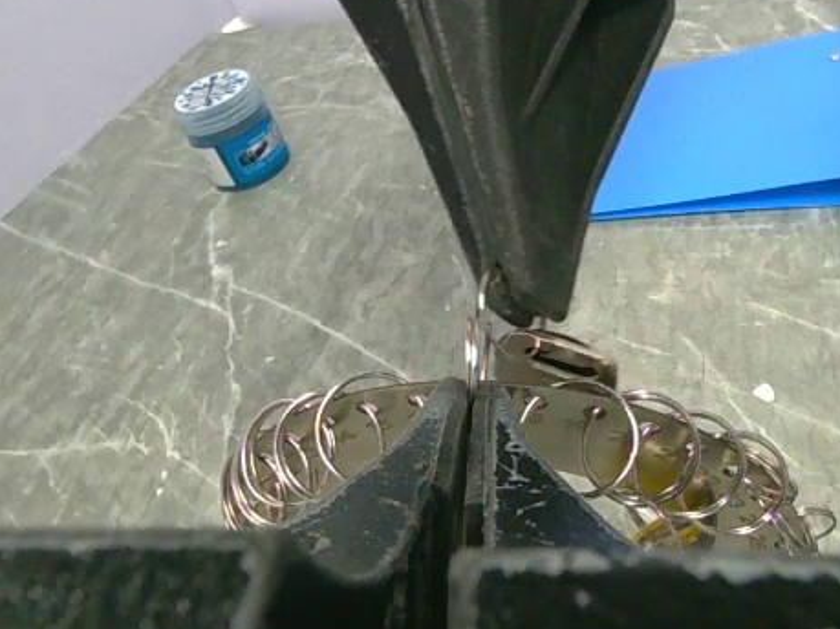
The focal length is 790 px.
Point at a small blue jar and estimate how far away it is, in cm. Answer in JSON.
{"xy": [227, 123], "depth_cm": 57.1}
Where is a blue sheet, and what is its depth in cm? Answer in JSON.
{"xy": [734, 145], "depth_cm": 47.5}
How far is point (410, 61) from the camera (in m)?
0.144
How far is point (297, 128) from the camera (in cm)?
65.8
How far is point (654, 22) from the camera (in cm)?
16.9
